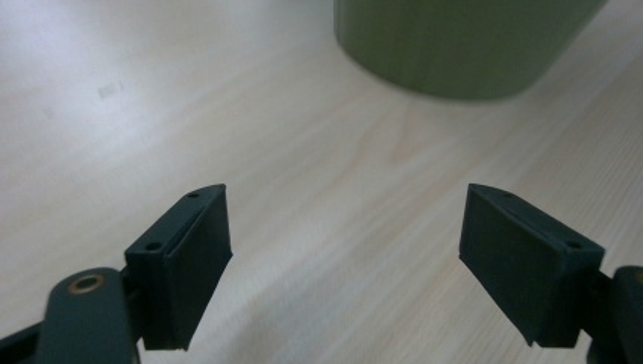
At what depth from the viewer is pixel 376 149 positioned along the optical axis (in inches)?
7.39

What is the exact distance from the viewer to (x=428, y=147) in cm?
19.1

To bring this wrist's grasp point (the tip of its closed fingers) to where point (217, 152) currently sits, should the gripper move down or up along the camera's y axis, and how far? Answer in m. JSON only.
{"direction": "up", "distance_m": 0.024}

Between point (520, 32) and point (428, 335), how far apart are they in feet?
0.523

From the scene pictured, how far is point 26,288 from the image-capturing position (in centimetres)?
13.2

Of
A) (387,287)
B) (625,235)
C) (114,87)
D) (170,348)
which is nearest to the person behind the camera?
(170,348)

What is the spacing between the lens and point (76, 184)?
0.162m

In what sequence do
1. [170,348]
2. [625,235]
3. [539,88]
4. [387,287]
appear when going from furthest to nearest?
[539,88] > [625,235] > [387,287] > [170,348]

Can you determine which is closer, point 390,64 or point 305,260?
point 305,260

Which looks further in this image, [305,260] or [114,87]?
[114,87]

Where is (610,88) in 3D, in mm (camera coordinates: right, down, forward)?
(209, -68, 237)

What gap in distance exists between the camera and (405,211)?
16.5 centimetres

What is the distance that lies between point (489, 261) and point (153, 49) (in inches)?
9.64

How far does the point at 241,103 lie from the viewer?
7.97 inches

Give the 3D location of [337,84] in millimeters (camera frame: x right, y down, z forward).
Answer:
(11, -66, 219)

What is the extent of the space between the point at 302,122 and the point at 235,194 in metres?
0.062

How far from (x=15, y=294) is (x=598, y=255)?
189 millimetres

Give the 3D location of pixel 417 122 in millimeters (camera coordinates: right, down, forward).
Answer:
(59, -37, 203)

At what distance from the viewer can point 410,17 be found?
0.179m

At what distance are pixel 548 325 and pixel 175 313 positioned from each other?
7.7 cm

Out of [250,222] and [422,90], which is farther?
[422,90]

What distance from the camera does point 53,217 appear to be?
0.494 ft

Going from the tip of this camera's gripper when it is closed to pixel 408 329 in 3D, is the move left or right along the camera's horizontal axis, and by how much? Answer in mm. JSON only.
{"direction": "right", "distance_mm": 26}

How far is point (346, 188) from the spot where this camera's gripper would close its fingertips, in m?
0.057

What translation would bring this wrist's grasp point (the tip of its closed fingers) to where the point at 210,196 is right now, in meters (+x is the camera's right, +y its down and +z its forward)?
(-0.040, -0.004, -0.025)

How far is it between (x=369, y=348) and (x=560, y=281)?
8.3cm

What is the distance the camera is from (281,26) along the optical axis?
0.257 m
